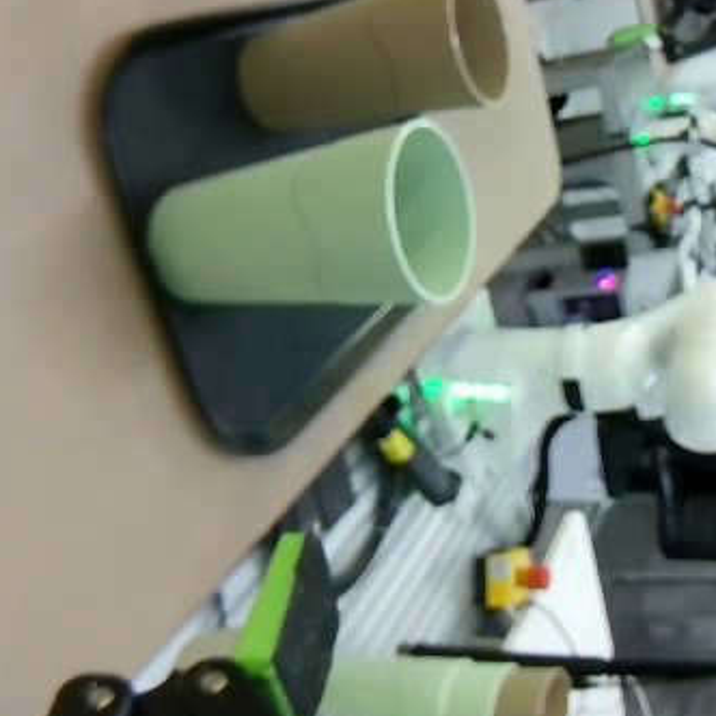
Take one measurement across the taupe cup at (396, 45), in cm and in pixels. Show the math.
Real size ≈ 17.0 cm
Edges: (237, 68), (504, 30)
Size in the image = √((504 - 237)² + (68 - 30)²) = 270 px
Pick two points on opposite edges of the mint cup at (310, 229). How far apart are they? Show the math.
Real size ≈ 7.3 cm
Edges: (310, 149), (310, 303)
Size in the image = 303 - 149 = 154 px
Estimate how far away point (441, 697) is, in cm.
61.3
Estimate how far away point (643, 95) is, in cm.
263.1
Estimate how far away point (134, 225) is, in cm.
38.4
